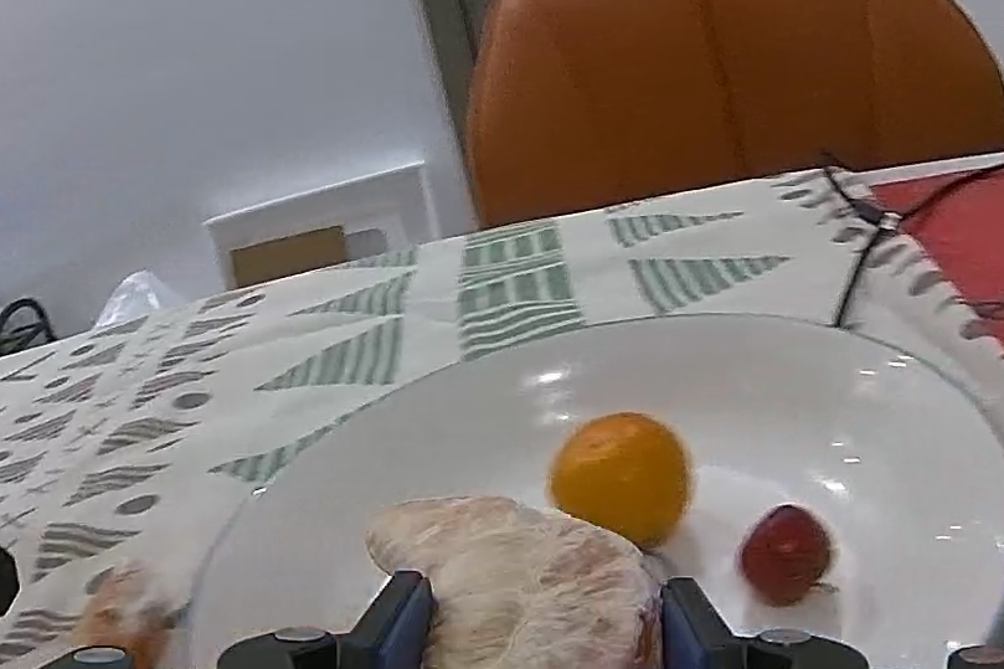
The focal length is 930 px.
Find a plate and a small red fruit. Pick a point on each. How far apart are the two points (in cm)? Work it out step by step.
Plate: at (921, 422), depth ≈ 23.1 cm
Small red fruit: at (782, 551), depth ≈ 21.4 cm
Gap across the image ≈ 5.2 cm
Depth gap = 23.1 − 21.4 = 1.7 cm
Distance = √(gap across the image² + depth gap²) = √(5.2² + 1.7²) = 5.5 cm
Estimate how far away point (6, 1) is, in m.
1.58
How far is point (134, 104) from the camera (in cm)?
169.3
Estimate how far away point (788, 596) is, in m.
0.22
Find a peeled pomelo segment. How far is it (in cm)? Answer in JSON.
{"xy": [539, 626], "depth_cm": 12.5}
